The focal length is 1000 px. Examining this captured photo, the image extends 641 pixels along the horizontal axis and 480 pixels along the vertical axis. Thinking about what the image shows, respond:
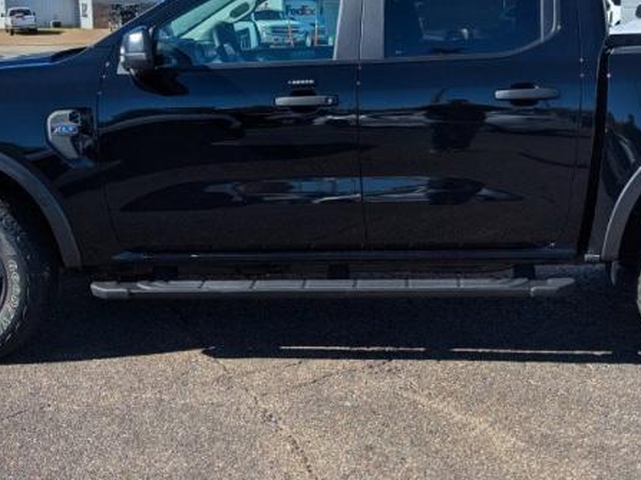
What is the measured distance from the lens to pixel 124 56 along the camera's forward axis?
428 centimetres

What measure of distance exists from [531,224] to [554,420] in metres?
0.91

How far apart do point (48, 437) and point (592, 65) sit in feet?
8.98

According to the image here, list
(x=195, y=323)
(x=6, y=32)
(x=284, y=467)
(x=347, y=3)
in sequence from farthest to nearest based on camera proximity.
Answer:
1. (x=6, y=32)
2. (x=195, y=323)
3. (x=347, y=3)
4. (x=284, y=467)

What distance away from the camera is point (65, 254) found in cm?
464

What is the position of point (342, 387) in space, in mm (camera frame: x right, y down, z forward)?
(98, 639, 4425)

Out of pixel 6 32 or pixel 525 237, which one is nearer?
pixel 525 237

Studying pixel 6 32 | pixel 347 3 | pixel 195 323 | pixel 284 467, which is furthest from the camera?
pixel 6 32

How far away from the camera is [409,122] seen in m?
4.32

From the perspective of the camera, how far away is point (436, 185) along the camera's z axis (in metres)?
4.38

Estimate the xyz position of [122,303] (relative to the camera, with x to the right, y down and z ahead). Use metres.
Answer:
(-1.10, 0.34, 5.70)

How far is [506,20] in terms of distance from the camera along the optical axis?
4420 millimetres

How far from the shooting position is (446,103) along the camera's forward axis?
169 inches

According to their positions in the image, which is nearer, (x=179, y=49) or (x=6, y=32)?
(x=179, y=49)

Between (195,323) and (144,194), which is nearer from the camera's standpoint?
(144,194)

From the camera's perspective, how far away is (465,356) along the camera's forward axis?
475 centimetres

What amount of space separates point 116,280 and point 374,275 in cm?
122

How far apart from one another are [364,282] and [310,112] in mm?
793

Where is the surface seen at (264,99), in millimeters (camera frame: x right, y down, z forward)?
(-244, -619, 4368)

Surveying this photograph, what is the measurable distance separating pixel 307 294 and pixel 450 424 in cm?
87

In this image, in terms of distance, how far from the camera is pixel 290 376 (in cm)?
457

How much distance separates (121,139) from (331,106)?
0.95 meters

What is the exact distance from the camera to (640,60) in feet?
14.0
